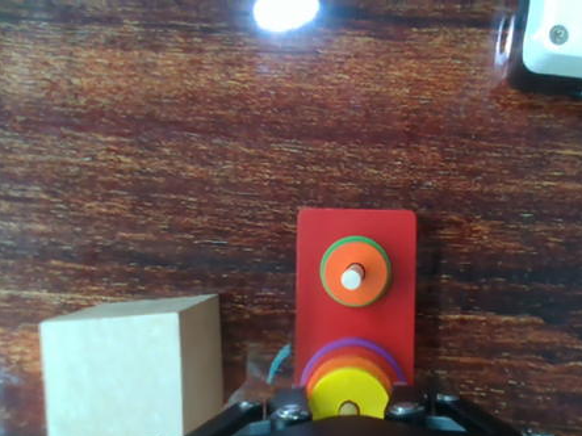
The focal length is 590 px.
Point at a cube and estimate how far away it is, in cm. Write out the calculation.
Position in the image: (132, 352)
Edge pixels: (44, 383), (221, 370)
Size in the image = √((221 - 44)² + (383 - 370)²) = 177 px
Actual size ≈ 8.0 cm
Distance = focal length · actual size / size in the image = 590 · 8.0 / 177 = 26.7 cm
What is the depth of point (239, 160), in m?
0.306
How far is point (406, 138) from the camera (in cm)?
30.3
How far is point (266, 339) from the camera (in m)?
0.307
